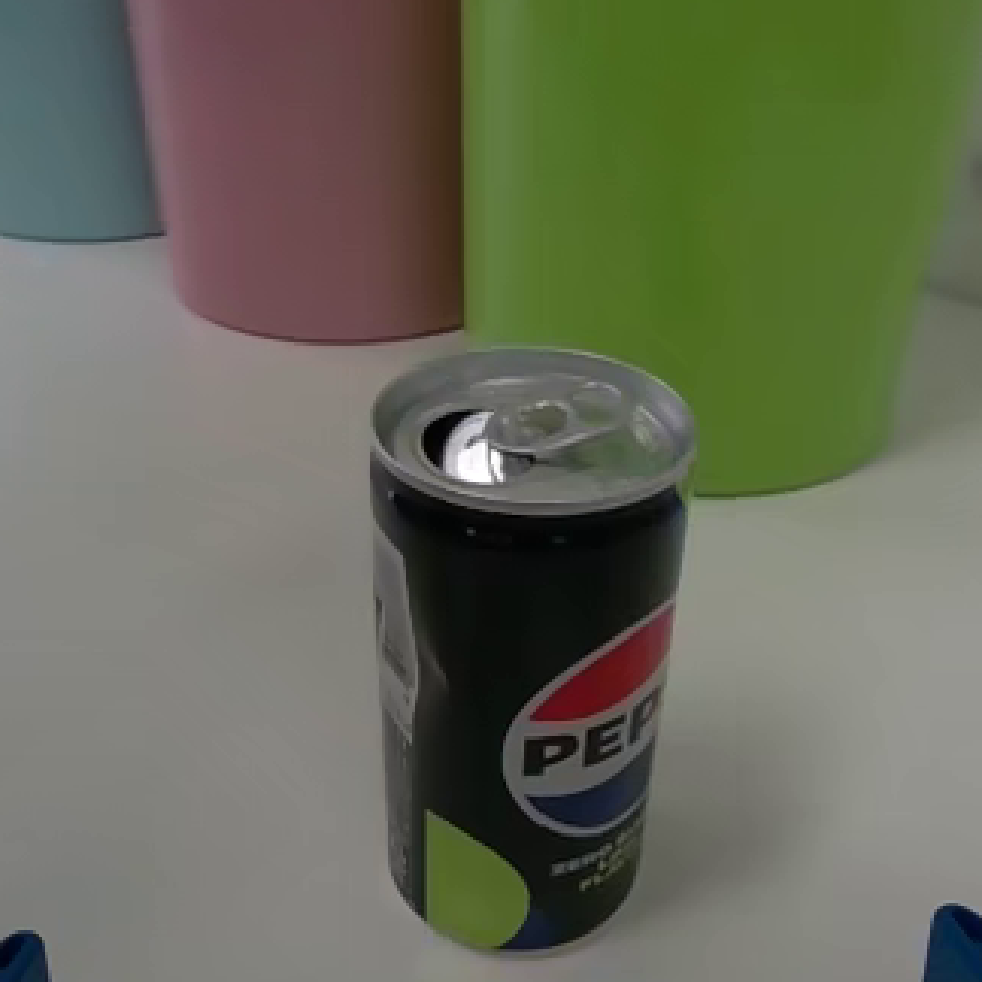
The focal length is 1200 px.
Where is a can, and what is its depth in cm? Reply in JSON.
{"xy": [525, 553], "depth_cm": 17.4}
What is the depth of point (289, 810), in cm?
26.2
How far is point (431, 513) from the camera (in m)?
0.18
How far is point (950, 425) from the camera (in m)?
0.41
